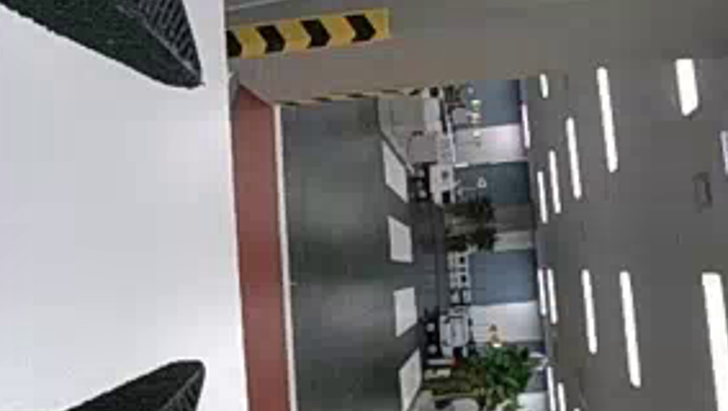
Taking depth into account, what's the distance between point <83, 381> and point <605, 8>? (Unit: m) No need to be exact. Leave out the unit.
2.3
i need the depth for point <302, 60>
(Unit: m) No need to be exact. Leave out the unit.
2.6
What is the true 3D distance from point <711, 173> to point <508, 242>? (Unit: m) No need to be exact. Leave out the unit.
6.8
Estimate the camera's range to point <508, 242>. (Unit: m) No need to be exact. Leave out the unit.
10.3
